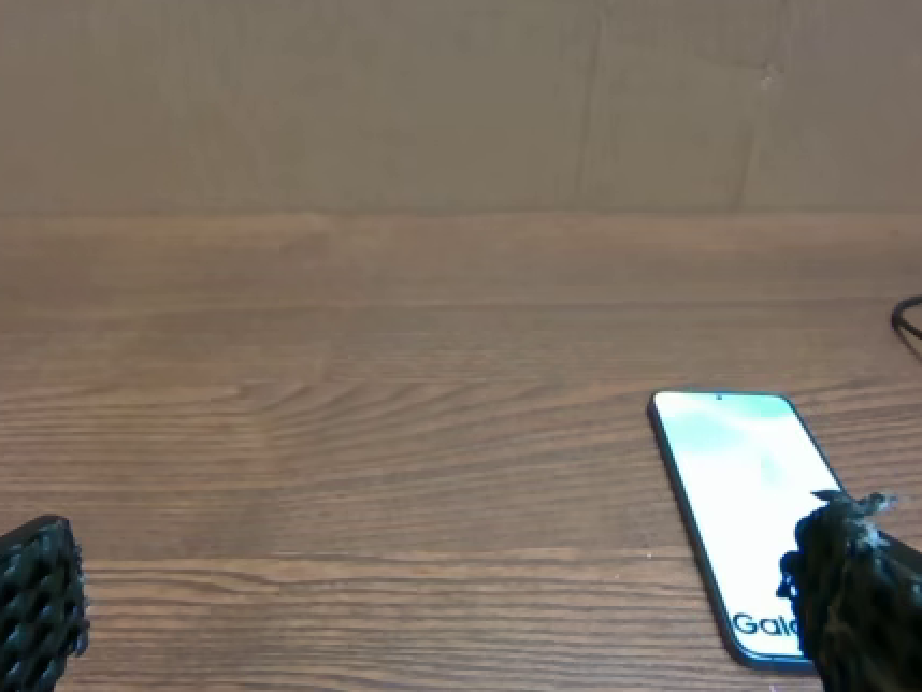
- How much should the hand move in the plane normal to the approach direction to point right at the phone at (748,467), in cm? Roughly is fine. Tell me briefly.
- You'd move 16 cm right and 14 cm down.
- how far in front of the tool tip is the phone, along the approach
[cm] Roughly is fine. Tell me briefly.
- Close to 19 cm.
